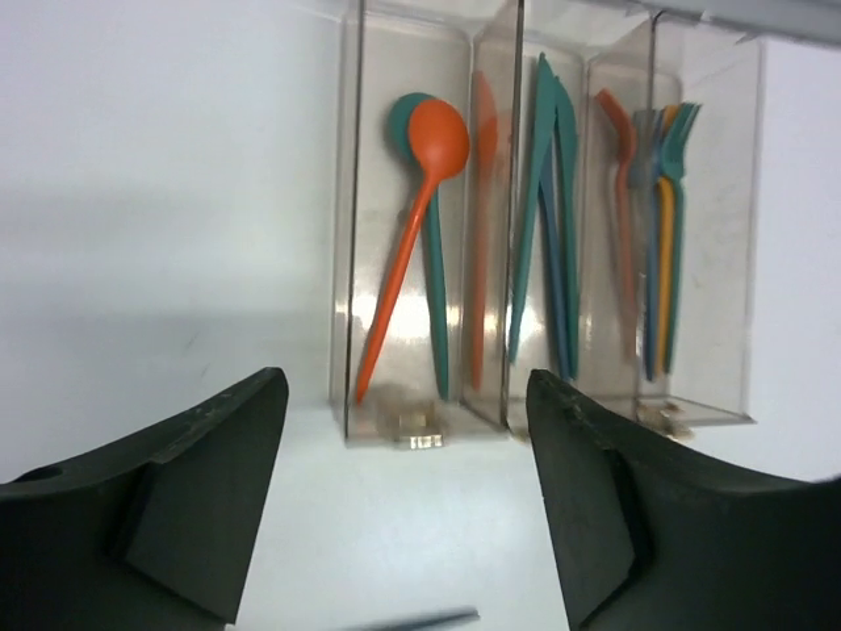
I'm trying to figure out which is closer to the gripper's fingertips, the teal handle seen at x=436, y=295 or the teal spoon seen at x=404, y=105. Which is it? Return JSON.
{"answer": "teal handle"}
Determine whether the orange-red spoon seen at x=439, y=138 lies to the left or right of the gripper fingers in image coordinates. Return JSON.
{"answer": "right"}
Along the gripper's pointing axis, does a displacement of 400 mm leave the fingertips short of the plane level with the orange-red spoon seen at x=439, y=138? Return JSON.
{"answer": false}
